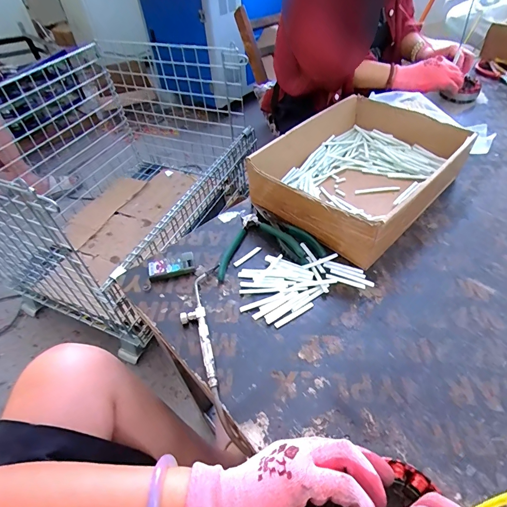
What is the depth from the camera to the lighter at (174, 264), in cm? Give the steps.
Edges: (148, 272), (194, 261)
True size across the line of sight: about 7.1 cm
Size in the image = sqrt((194 - 148)^2 + (272 - 261)^2) = 47 px
Focal length: about 330 px
Distance = focal length * true size / size in the image = 330 * 7.1 / 47 = 49.9 cm
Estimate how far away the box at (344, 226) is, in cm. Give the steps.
Edges: (264, 146), (406, 230)
True size across the line of sight: about 28.5 cm
Size in the image = sqrt((406 - 264)^2 + (230 - 146)^2) = 165 px
Distance = focal length * true size / size in the image = 330 * 28.5 / 165 = 57.0 cm
